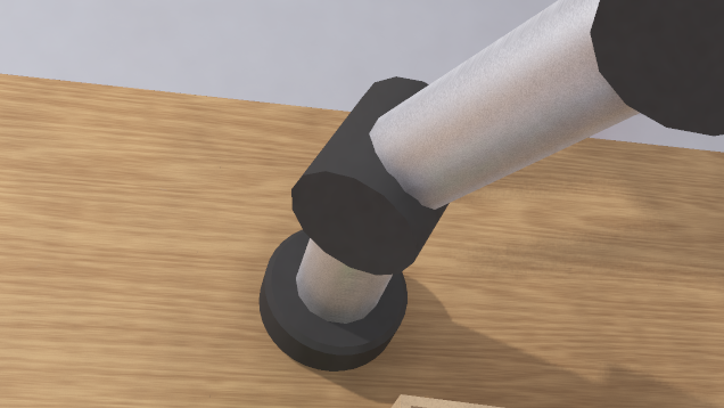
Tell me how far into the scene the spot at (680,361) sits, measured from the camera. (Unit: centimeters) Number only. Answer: 66.8
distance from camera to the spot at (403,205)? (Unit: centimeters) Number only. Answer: 44.3
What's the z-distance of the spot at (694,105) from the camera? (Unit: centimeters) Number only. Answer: 31.6
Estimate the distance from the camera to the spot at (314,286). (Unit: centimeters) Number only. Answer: 55.8
